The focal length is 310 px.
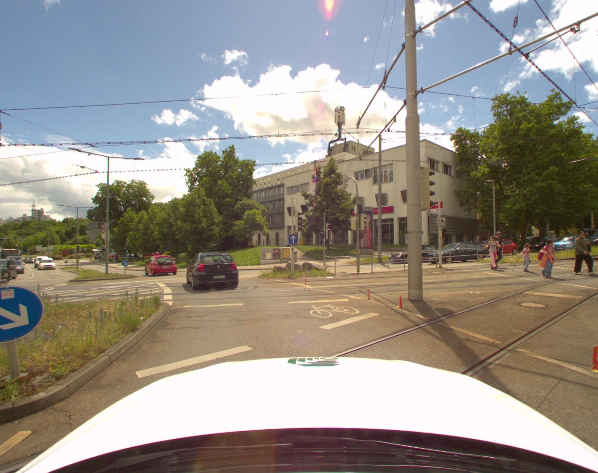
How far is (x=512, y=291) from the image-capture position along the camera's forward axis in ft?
28.9

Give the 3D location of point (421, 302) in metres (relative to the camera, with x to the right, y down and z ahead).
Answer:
(3.07, 1.64, 7.71)

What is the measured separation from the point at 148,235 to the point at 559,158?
54.2 meters

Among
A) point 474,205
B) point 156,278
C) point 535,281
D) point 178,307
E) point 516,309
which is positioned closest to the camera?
point 516,309

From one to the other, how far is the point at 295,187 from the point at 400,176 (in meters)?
20.8

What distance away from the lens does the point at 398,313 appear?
22.0ft

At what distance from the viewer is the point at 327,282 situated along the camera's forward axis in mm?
12668

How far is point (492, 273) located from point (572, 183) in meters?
27.5

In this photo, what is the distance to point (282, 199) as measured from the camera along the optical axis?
67552 mm

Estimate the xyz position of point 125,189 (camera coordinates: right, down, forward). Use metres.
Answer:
(-40.06, -10.72, 72.96)

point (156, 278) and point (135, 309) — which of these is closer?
point (135, 309)

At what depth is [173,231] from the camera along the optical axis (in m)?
36.2

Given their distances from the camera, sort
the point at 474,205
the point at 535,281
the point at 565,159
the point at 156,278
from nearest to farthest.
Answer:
the point at 535,281 → the point at 156,278 → the point at 565,159 → the point at 474,205

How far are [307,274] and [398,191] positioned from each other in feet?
82.2

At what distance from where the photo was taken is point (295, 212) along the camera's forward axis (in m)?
53.2

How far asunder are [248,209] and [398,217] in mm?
25605

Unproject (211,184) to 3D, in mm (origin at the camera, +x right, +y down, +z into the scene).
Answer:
(-15159, -8845, 54026)

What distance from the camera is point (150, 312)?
293 inches

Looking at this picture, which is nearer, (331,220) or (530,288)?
(530,288)

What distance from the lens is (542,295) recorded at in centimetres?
800

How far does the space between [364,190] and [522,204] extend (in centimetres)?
1779

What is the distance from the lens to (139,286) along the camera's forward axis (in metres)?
16.3
